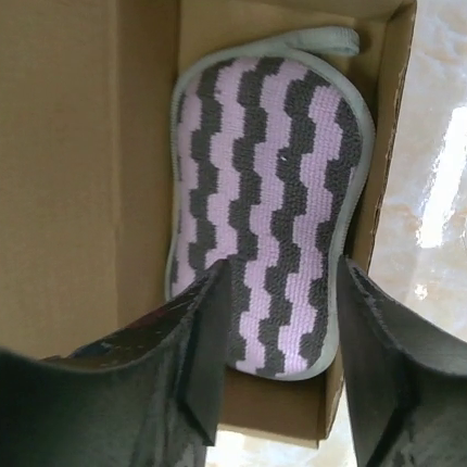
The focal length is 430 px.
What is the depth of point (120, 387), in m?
0.053
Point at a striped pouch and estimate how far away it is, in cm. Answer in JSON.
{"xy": [273, 129], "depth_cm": 16.6}
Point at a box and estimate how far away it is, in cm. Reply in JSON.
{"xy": [73, 38], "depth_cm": 13.5}
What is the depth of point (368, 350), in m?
0.085
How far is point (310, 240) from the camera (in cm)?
17.5
